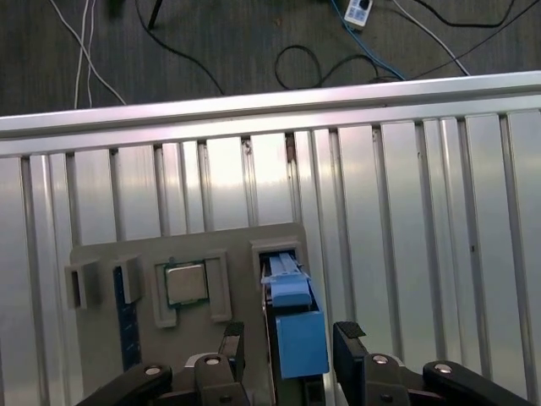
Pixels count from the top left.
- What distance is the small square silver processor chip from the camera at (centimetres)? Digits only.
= 28.2
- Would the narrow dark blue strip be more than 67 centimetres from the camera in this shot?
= No
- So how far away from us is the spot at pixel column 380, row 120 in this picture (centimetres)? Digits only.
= 30.7
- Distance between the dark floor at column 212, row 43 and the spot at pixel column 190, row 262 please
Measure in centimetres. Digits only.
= 106.8
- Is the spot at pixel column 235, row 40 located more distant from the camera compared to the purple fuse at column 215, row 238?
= No purple fuse in this image
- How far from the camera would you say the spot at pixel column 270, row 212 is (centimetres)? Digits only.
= 30.4
